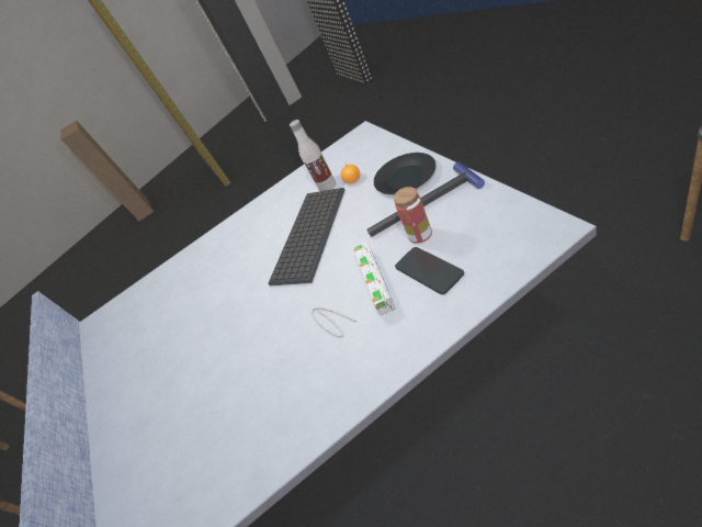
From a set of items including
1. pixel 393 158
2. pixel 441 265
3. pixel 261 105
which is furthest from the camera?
pixel 261 105

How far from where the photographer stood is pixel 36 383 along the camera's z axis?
40.35 inches

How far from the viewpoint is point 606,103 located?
2.246 metres

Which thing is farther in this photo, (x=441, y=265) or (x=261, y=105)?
(x=261, y=105)

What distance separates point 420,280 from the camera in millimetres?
986

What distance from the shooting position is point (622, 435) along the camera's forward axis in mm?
1268

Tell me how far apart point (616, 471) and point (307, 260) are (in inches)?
40.13

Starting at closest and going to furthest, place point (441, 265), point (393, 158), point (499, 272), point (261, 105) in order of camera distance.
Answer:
point (499, 272) < point (441, 265) < point (393, 158) < point (261, 105)

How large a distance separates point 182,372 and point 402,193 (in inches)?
26.80

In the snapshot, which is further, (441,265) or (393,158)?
(393,158)

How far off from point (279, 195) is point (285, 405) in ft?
2.507

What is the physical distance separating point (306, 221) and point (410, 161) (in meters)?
0.350

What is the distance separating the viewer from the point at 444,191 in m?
1.144

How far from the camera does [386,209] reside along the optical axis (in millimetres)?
1211

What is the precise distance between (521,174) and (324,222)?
51.15 inches

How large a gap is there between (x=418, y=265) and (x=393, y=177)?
1.221ft

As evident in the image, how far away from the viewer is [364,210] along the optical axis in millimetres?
1244

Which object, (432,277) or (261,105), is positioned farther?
(261,105)

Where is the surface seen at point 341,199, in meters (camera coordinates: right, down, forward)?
(-0.028, -0.189, 1.315)

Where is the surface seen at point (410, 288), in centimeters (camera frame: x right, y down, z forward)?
(13.3, 5.5, 99.3)

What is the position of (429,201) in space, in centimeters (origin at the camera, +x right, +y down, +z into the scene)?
(20.2, -15.9, 114.4)

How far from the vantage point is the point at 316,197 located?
4.442 feet

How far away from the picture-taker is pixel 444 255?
40.17 inches
